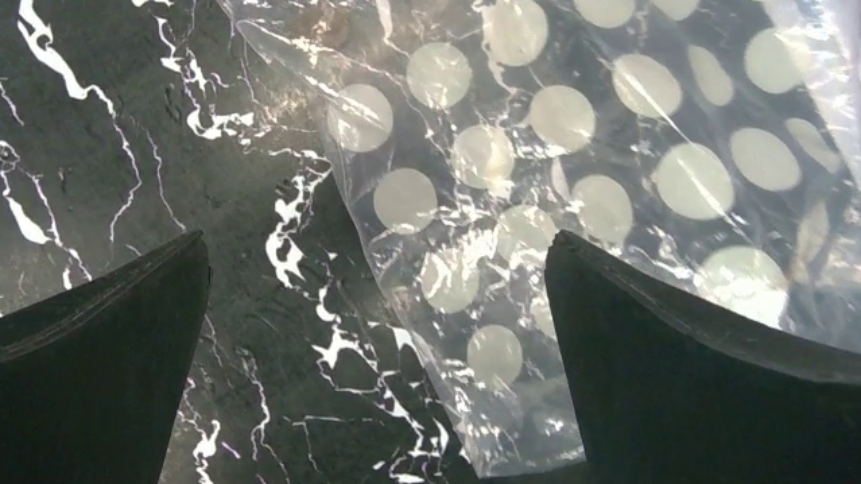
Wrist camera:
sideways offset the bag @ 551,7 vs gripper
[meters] right: 0.079
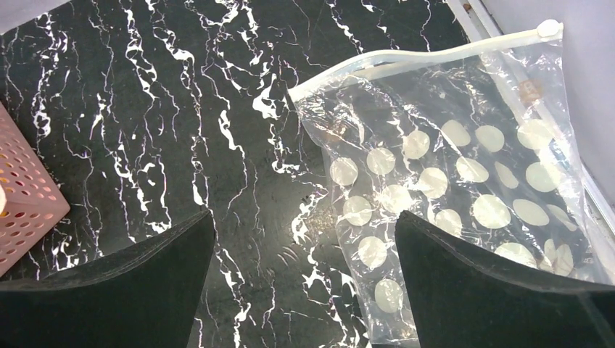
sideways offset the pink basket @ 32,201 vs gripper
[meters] left: 0.296
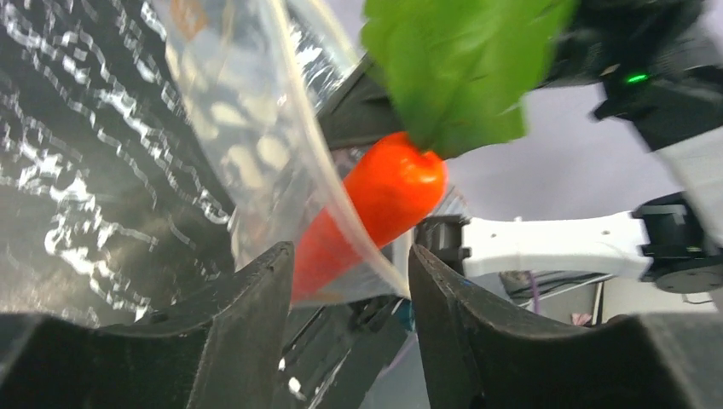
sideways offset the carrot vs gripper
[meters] right: 0.021
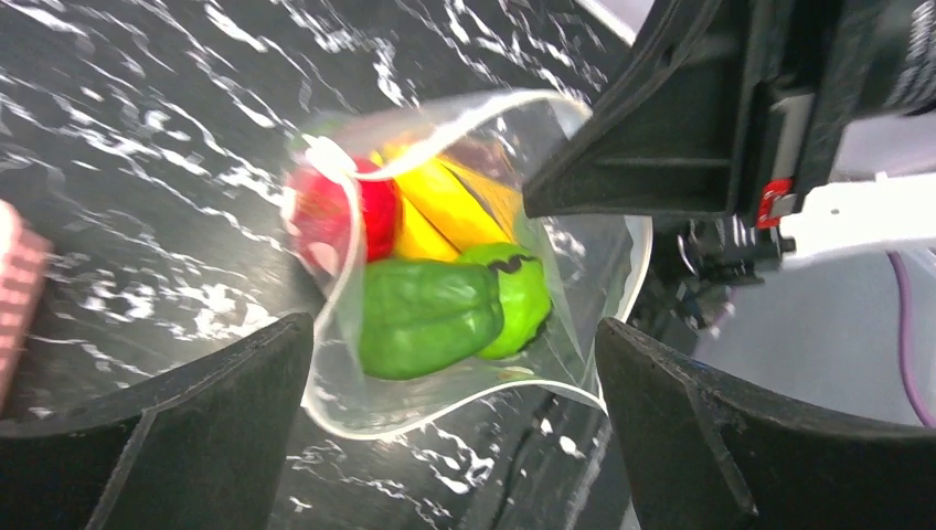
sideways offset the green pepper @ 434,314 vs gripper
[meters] left: 0.011
